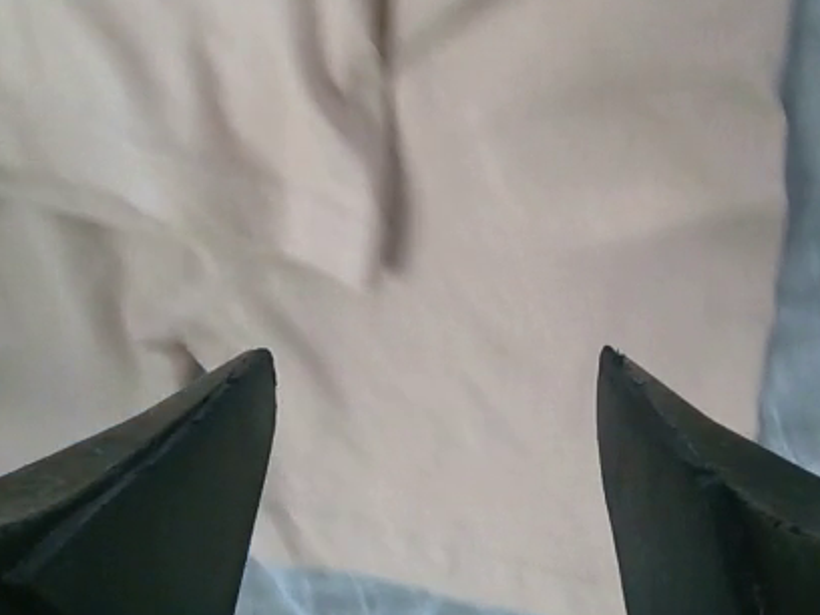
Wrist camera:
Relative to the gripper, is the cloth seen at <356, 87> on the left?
yes
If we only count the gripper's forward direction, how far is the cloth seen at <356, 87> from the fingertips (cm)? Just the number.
11.7
